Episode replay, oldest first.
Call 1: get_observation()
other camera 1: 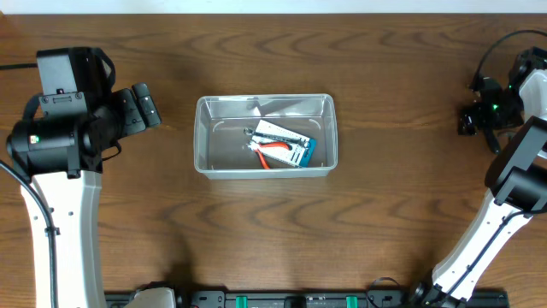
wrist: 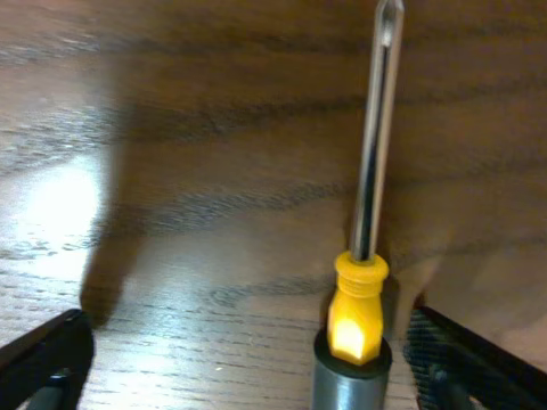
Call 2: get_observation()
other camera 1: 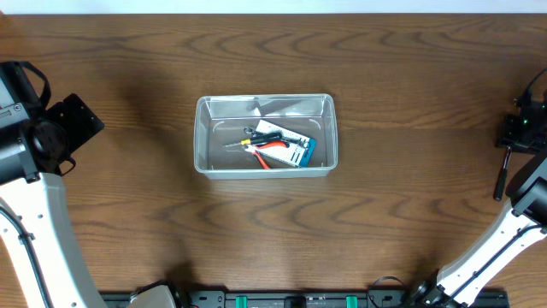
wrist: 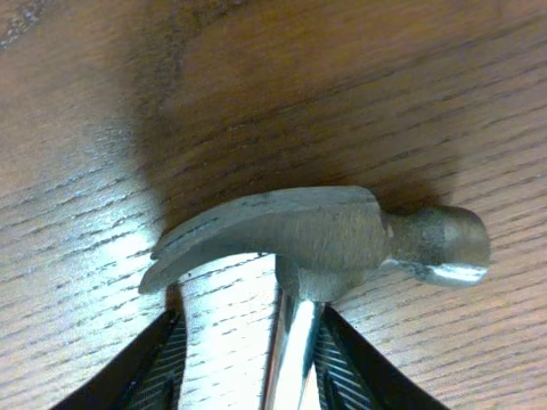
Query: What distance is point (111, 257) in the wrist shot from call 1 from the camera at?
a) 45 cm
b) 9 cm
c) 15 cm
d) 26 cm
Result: b
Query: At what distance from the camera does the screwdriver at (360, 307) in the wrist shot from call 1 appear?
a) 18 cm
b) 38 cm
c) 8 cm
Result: c
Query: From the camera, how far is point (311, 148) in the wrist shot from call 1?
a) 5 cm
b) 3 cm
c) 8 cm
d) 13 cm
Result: c
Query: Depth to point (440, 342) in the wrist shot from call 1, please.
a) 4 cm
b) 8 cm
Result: b
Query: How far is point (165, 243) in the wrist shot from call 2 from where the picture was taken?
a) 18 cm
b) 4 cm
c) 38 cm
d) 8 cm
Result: d
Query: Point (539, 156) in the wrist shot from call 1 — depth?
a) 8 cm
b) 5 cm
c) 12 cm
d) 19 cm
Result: a
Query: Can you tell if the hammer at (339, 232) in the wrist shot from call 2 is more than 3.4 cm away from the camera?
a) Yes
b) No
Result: a
